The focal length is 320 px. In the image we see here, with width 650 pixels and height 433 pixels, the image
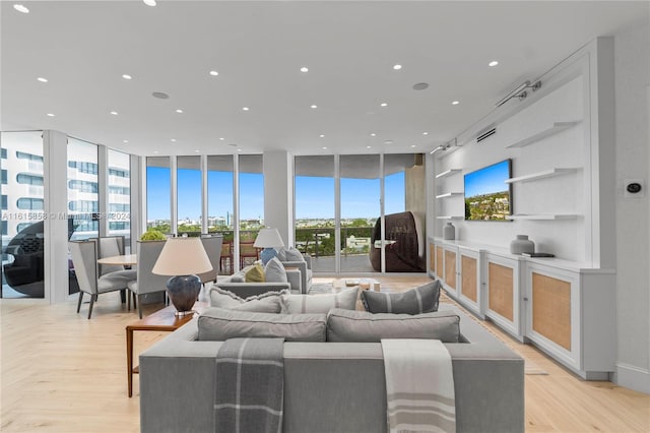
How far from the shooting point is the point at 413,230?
7.52m

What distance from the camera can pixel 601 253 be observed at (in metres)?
2.62

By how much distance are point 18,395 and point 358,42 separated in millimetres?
3901

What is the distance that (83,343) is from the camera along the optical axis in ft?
11.6

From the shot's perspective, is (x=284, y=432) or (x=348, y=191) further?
(x=348, y=191)

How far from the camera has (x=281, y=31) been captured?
101 inches

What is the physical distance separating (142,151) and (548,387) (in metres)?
7.83

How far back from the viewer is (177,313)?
2604 mm

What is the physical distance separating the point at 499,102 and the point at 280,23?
288 centimetres

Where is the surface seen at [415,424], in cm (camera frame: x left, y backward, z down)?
(-39, -140, 90)

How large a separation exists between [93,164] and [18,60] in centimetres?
379

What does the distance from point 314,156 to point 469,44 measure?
16.8ft

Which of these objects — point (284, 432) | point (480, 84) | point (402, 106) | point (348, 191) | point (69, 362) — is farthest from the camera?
point (348, 191)

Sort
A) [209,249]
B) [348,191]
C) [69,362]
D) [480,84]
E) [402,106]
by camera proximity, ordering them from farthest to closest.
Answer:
[348,191] → [209,249] → [402,106] → [480,84] → [69,362]

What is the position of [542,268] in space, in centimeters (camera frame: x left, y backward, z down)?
(-208, -308, 50)

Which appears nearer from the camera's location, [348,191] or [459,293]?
[459,293]

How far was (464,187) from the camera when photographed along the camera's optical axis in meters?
5.68

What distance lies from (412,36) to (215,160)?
6.09m

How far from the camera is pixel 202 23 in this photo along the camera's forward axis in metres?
2.45

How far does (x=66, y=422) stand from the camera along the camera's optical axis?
7.10 ft

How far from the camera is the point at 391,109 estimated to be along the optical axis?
4.40 meters

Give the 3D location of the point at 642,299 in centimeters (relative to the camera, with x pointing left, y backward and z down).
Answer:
(-243, -247, 63)

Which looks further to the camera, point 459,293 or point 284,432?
point 459,293
